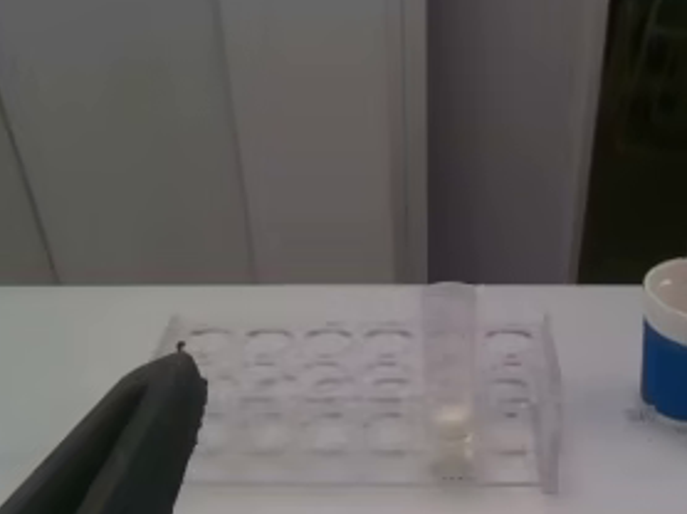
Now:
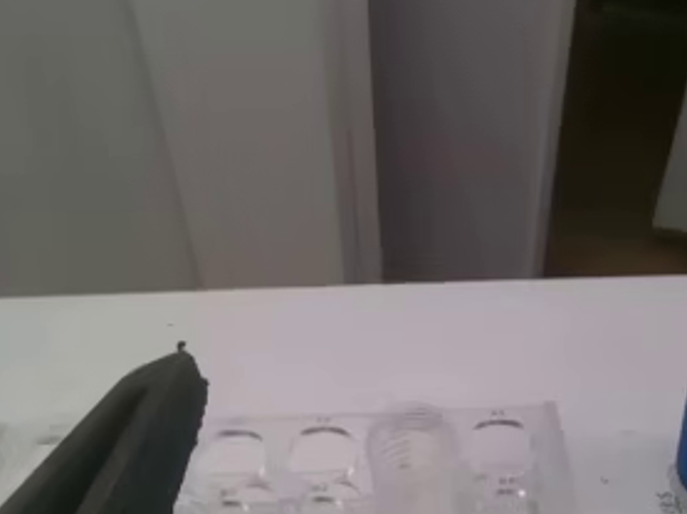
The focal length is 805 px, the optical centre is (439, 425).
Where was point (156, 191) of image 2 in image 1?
[240, 277]
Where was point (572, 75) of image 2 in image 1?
[603, 204]
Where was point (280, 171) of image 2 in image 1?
[347, 255]
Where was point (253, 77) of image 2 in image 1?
[330, 178]
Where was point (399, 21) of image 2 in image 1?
[450, 138]
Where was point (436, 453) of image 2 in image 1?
[462, 314]
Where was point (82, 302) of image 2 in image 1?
[211, 291]
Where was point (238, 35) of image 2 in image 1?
[321, 145]
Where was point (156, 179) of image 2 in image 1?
[241, 267]
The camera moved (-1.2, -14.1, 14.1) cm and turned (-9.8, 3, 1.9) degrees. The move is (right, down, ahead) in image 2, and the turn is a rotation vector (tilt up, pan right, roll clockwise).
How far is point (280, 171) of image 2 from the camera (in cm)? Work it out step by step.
Same point in image 1: (347, 255)
Lens distortion: small
With the camera's turn undone = (347, 255) rotated by (9.8, -3, -1.9) degrees = (290, 106)
Shift in y = 106 - 171 = -65 px
Pixels from centre = 106 - 425 = -319 px
Depth = (focal length · move down - pixels from centre · move ahead) / shift = (805 · (-14.1) - (-319) · 14.1) / (-65) = (-11350.5 - (-4497.9)) / (-65) = -6852.6 / (-65) = 105.4 cm
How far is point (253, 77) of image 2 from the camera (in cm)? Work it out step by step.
Same point in image 1: (330, 178)
Lens distortion: small
With the camera's turn undone = (330, 178) rotated by (9.8, -3, -1.9) degrees = (266, 19)
Shift in y = 19 - 77 = -58 px
Pixels from centre = 19 - 425 = -406 px
Depth = (focal length · move down - pixels from centre · move ahead) / shift = (805 · (-14.1) - (-406) · 14.1) / (-58) = (-11350.5 - (-5724.6)) / (-58) = -5625.9 / (-58) = 97.0 cm
